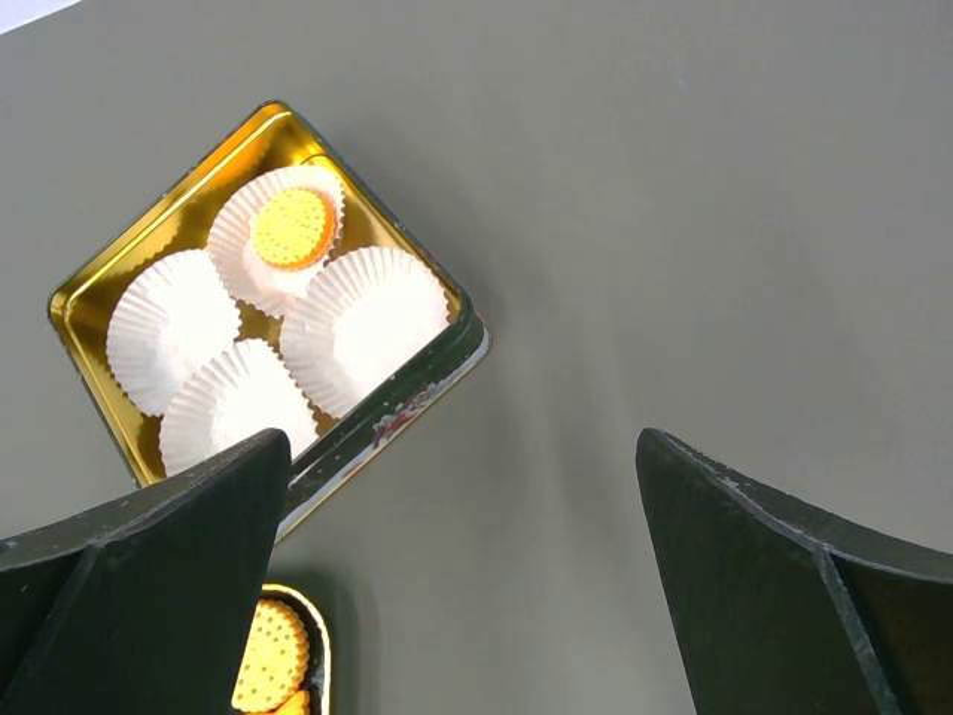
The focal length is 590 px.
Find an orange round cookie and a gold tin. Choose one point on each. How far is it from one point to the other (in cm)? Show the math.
Orange round cookie: pixel (292, 230), depth ≈ 32.5 cm
Gold tin: pixel (276, 137), depth ≈ 32.2 cm
Gap in the image plane ≈ 5.2 cm
Depth gap = 32.5 - 32.2 = 0.3 cm
Straight-line distance = √(gap in the image plane² + depth gap²) = √(5.2² + 0.3²) = 5.2 cm
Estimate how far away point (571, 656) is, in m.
0.255
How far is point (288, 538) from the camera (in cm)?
29.9
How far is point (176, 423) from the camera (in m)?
0.294
